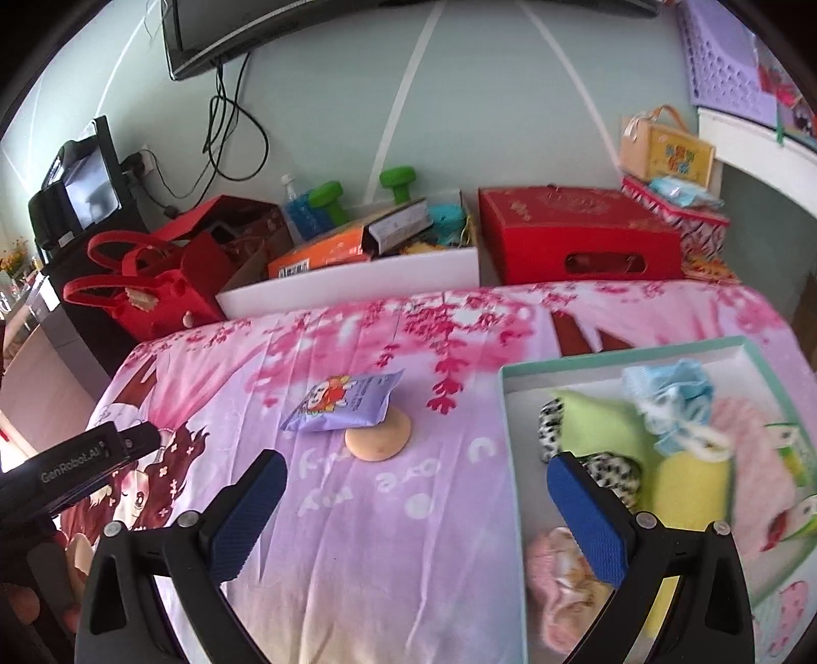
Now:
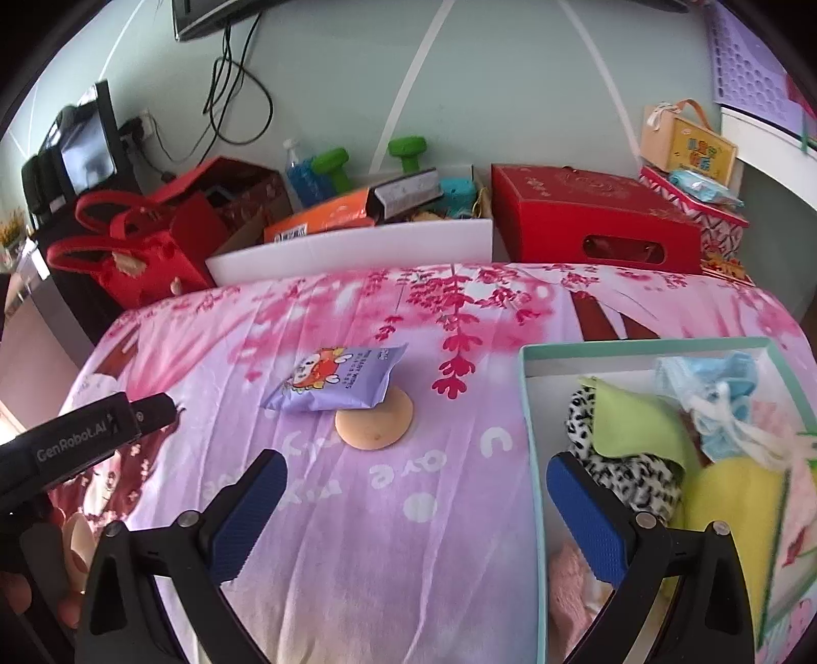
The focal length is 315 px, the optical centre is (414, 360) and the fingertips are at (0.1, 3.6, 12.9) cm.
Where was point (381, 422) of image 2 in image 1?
[383, 437]
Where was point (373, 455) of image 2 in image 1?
[378, 465]
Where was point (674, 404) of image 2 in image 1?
[634, 408]
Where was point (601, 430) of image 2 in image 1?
[568, 434]
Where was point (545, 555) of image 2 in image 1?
[521, 541]
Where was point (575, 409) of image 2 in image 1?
[545, 418]
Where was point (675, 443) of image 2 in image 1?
[635, 441]
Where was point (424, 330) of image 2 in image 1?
[419, 355]
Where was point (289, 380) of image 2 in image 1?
[303, 405]
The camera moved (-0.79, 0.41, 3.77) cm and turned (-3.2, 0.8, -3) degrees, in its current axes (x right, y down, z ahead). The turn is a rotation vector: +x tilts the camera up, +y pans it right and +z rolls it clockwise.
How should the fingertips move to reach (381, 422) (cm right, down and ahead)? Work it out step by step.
Match in image 1: (383, 437)
Lens distortion: small
Corrected for the turn = (383, 437) rotated by (3.2, -0.8, 3) degrees = (375, 417)
Shift in x = 375 - 381 = -6 px, too small to triangulate
Estimated depth ≈ 19.5 cm
Right of the camera = (x - centre x) * depth / focal length = (381 - 414) * 19.5 / 315 = -2.0 cm
Down from the camera = (y - centre y) * depth / focal length = (422 - 360) * 19.5 / 315 = 3.8 cm
Offset = (right, down, depth) - fingertips = (-2.0, 3.8, 19.5) - (0.1, 3.6, 12.9) = (-2.1, 0.2, 6.6) cm
Would the fingertips close on that exact spot? no
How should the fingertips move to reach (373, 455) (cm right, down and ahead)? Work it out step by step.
Match in image 1: (378, 465)
Lens distortion: too large to triangulate
Estimated depth ≈ 19.3 cm
Right of the camera ≈ -2.6 cm
Down from the camera ≈ 6.0 cm
Offset = (right, down, depth) - fingertips = (-2.6, 6.0, 19.3) - (0.1, 3.6, 12.9) = (-2.7, 2.4, 6.4) cm
Would the fingertips close on that exact spot? no
